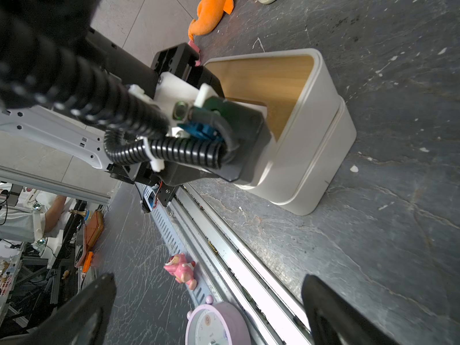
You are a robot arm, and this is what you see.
required lateral move for the pink figurine at (179, 268) = left
fingertips to the pink clock at (216, 326) (centimetres) = right 0.5, down 18.2, forward 7.5
remaining stroke from fingertips to the pink figurine at (179, 268) (centimetres) = 15.3
